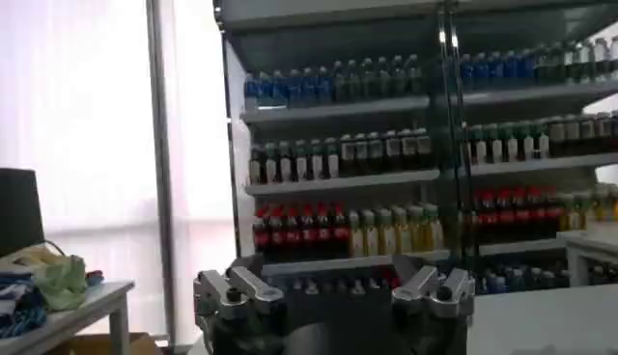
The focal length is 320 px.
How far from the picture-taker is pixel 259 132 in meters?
1.759

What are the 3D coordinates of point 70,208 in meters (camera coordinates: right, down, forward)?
(-1.597, 0.180, 2.103)

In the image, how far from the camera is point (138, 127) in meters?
2.107

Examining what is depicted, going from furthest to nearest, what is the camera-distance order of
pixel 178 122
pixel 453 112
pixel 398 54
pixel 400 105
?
pixel 178 122
pixel 398 54
pixel 400 105
pixel 453 112

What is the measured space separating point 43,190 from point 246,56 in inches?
66.71

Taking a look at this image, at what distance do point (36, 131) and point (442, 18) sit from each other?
2.574m

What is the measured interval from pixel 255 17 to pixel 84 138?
155.9cm

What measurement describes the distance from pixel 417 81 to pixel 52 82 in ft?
7.743

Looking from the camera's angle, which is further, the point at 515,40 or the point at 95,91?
the point at 95,91

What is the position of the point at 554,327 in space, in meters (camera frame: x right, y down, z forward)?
(0.396, 0.236, 0.511)

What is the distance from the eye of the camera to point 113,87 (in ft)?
6.980

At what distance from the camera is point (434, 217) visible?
143.9 centimetres

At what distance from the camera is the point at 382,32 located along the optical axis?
4.954ft

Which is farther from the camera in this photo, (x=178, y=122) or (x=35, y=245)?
(x=178, y=122)

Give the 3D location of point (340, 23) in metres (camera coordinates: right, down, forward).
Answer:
(0.135, -0.704, 1.411)

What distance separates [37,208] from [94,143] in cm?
119.4

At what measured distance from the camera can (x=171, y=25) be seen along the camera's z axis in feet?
6.939

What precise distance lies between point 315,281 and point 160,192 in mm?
1185

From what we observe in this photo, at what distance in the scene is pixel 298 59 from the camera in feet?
5.554

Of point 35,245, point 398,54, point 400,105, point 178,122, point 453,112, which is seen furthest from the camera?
point 178,122

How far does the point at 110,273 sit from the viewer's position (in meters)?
2.071

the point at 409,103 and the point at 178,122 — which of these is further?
the point at 178,122

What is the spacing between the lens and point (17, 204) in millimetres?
1027
